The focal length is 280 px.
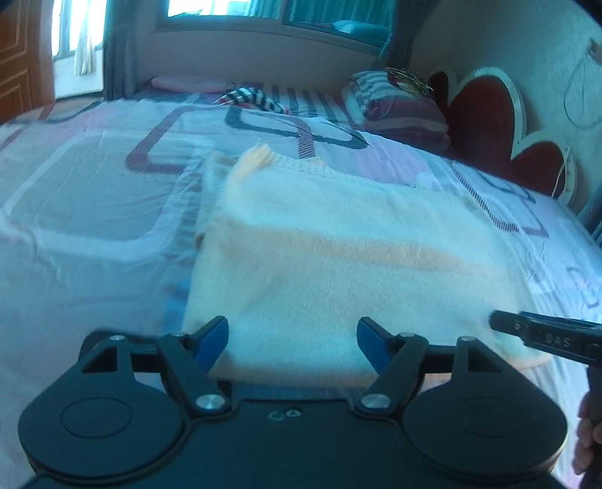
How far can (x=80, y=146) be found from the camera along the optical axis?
11.85 inches

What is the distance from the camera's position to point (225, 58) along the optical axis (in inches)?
59.27

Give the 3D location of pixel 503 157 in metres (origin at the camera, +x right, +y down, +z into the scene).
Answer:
(1.042, -0.484, 1.042)

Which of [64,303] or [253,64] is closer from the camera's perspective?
[64,303]

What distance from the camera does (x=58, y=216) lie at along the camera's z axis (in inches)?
8.19

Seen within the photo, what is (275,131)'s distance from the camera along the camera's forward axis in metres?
0.425

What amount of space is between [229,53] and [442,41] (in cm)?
153.4

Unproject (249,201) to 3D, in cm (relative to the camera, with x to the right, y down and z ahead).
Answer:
(-4.2, -5.0, 25.6)

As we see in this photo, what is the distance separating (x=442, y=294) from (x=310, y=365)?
0.151 metres

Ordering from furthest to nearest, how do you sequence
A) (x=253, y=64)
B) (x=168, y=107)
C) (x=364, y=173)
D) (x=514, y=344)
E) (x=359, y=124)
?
1. (x=253, y=64)
2. (x=359, y=124)
3. (x=168, y=107)
4. (x=364, y=173)
5. (x=514, y=344)

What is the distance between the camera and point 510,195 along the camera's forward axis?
1.686 feet

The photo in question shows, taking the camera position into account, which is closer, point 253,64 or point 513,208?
point 513,208

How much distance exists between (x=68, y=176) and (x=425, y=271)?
1.387 feet

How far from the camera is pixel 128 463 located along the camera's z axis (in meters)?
0.035

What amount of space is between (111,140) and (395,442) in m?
0.454

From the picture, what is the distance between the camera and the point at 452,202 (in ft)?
1.198

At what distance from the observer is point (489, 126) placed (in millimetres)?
1113
